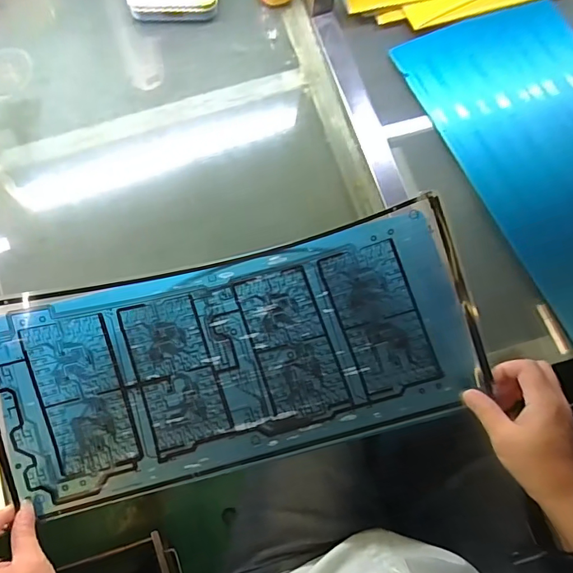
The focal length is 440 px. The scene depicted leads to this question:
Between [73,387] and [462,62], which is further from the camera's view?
[462,62]

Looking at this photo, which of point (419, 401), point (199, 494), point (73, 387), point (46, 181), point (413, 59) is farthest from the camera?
point (199, 494)

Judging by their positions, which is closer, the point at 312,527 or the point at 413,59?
the point at 312,527

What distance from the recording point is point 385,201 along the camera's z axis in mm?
535

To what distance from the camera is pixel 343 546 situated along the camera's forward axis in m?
0.430

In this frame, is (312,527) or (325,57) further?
(325,57)

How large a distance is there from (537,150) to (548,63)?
11.6 centimetres

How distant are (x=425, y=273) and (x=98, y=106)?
42.8 cm

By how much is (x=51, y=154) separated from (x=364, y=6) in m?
0.419

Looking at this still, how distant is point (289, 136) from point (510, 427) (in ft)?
1.292

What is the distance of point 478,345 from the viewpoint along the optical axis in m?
0.457

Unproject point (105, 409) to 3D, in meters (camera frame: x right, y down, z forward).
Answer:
(-0.187, 0.128, 0.415)

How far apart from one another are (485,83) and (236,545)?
63.3 cm

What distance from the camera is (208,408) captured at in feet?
1.405

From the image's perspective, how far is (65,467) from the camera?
38.9 cm

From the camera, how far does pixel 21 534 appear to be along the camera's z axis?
1.130 ft

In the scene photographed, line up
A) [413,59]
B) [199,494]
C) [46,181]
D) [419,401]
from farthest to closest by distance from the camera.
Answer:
[199,494], [413,59], [46,181], [419,401]

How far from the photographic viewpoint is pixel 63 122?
0.538 meters

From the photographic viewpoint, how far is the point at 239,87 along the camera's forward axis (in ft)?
1.913

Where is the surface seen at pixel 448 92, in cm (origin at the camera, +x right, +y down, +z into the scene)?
(18.7, -22.0, 59.2)

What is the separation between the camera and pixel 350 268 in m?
0.490

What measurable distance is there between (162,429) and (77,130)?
0.374 m

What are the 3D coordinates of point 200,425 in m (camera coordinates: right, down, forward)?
(-0.089, 0.145, 0.421)
